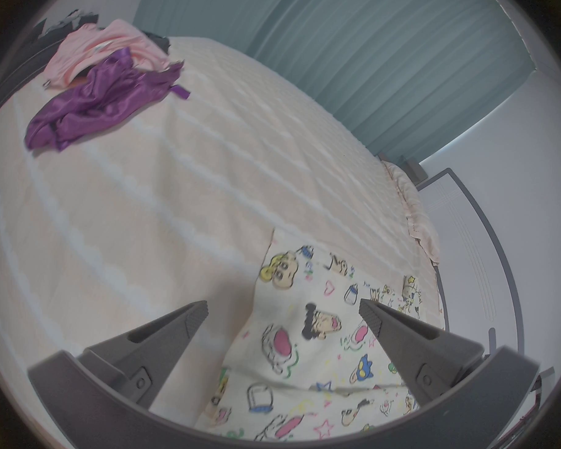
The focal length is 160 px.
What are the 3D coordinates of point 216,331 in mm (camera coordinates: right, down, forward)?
(-56, 93, 117)

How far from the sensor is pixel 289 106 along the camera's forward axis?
1.598 feet

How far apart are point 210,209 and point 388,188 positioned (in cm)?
87.1

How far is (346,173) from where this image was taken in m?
0.44

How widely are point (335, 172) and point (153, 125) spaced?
0.40 metres

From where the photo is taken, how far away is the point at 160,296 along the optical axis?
4.12 inches

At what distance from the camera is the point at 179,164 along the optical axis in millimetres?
168

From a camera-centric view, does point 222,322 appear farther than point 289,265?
No

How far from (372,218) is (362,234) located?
0.346ft

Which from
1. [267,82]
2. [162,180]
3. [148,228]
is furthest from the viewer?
[267,82]

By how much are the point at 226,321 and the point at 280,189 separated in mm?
191

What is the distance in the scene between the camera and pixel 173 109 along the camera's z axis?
197mm

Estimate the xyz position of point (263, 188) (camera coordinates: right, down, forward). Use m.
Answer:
(-0.024, -0.053, 0.228)

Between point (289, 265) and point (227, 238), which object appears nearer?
point (227, 238)

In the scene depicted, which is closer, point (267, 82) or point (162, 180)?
point (162, 180)

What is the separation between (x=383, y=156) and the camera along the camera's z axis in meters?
1.31

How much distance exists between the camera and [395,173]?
3.038 feet

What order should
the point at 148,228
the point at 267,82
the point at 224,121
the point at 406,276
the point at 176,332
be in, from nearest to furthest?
the point at 176,332, the point at 148,228, the point at 224,121, the point at 406,276, the point at 267,82

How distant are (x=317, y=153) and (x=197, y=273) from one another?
15.31 inches

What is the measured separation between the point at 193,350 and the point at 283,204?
20.4 cm

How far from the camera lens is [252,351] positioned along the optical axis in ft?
0.40

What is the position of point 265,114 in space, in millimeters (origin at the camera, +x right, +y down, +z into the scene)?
(-39, -272, 346)

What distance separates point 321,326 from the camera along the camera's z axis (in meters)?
0.17
